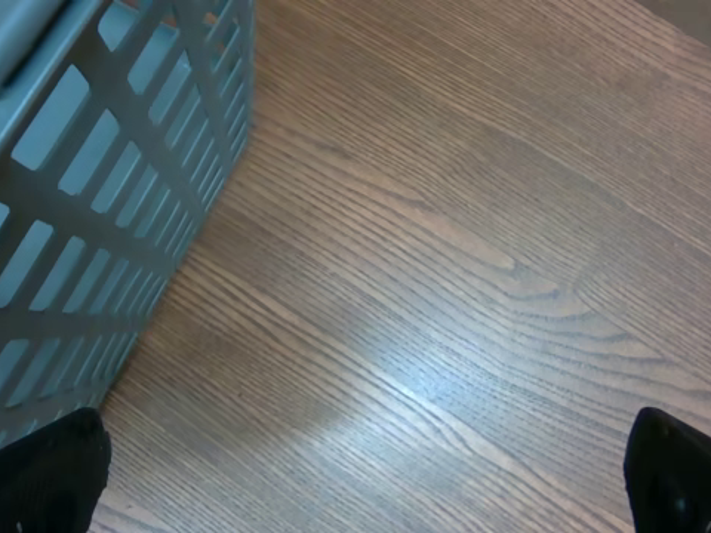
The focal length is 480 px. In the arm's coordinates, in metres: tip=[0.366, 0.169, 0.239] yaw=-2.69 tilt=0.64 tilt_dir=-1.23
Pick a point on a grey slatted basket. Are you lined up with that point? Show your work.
Grey slatted basket: pixel (43, 191)
Going straight down, the gripper lands at: (312, 379)
Gap right in the picture ≈ -0.071 m
Gap up in the picture ≈ 0.053 m
Picture right, in the arm's axes = (cos(yaw), sin(yaw)) = (cos(-2.69), sin(-2.69)) = (-0.900, -0.436)
Picture up, in the arm's axes = (-sin(yaw), cos(yaw)) = (0.436, -0.900)
Move = gap right · picture right + gap up · picture up = -0.071 · (-0.900, -0.436) + 0.053 · (0.436, -0.900) = (0.087, -0.017) m
New position = tip + move = (0.366, 0.169) + (0.087, -0.017) = (0.453, 0.152) m
Distance to move = √(0.087² + (-0.017)²) = 0.089 m
Lined up (within 0.02 m)? 0.089 ≥ 0.02, so no
